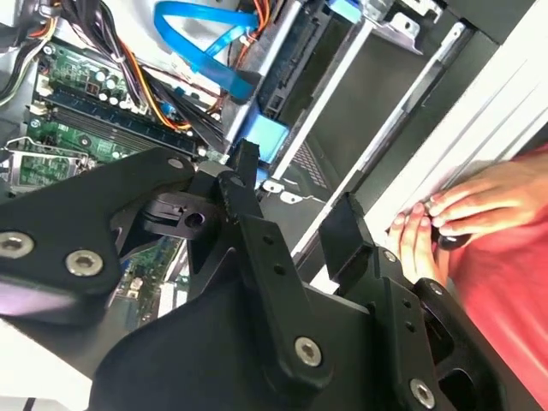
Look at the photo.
What's the as-the-crow-flies distance from the spot at (89,262) to the spot at (497,293)? Measure in inches. Roughly 28.8 in in a straight line.
How much distance separates the camera from the spot at (45,316)? Measure in inches. I'd say 2.4 in.
How far is the spot at (154,180) from where the picture was taken? Measure in inches. 3.8 in from the camera.
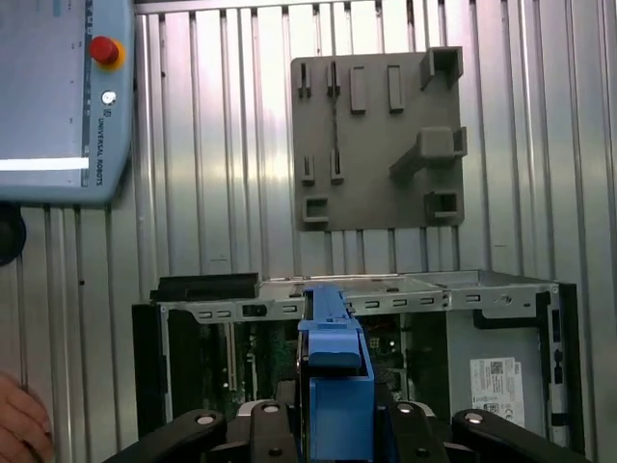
What's the as-the-crow-flies distance from the spot at (216,240) to the spot at (335,139)? Measure in inches. Roughly 7.7 in in a straight line.
How much distance separates the camera from the spot at (252,435)? Measure in inches. I'd say 3.9 in.
How far is the spot at (546,322) from where the picture was taken? Measure in inches. 12.2 in from the camera.
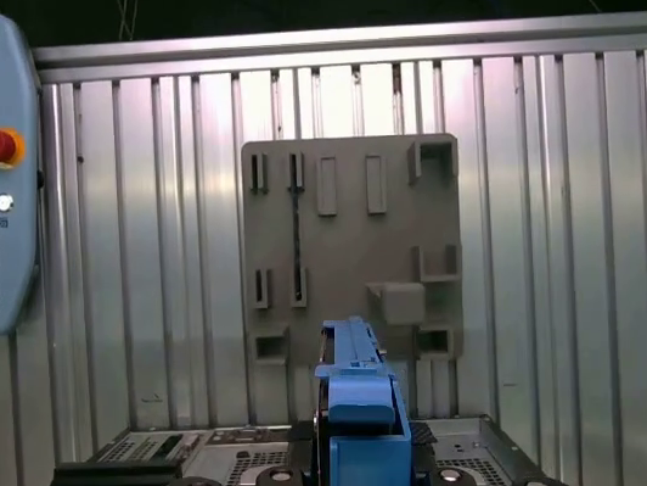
What's the as-the-crow-flies distance from the spot at (99,42) to the spot at (252,115)? Measure in inches. Roughly 44.2 in in a straight line.
How much distance separates the camera from the spot at (99,42)? Measure in inches. I'd say 53.3 in.
How far is the spot at (134,277) from where the picture was taken? Measure in inches. 18.8 in from the camera.
